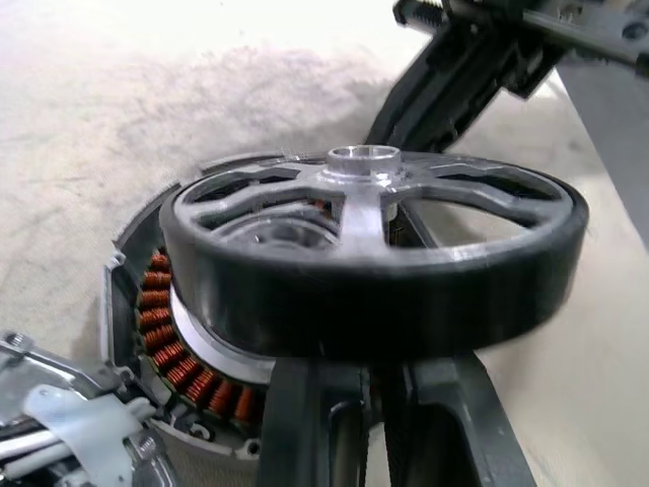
I'd like the distance from the camera to the spoked rotor @ (x=363, y=162). (Unit: inches)
3.2in
Tell me the distance from the camera to the spot at (x=112, y=63). (Unit: inches)
8.7in
between the spot at (x=164, y=158) and the spot at (x=585, y=129) which is further from camera
the spot at (x=585, y=129)
Is the gap between the camera and the spot at (x=398, y=307) smaller than 4in?
yes
Which has more distance from the camera: the spot at (x=151, y=101) or the spot at (x=160, y=195)?
the spot at (x=151, y=101)
Measure the straight-line distance from the spoked rotor @ (x=363, y=162) to the spot at (x=160, y=195). (Unit: inches)
3.9in
